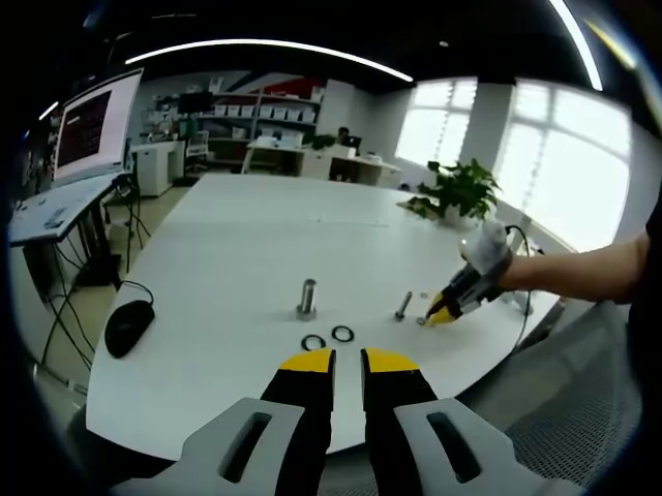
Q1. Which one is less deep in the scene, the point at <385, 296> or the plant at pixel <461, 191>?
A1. the point at <385, 296>

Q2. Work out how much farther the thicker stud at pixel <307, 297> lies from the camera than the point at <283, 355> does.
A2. 5.0 centimeters

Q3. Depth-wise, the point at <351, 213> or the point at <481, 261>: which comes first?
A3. the point at <481, 261>

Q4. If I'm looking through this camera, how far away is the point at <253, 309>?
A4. 31.7 centimeters

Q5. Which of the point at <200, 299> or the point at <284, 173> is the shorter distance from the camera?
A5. the point at <200, 299>

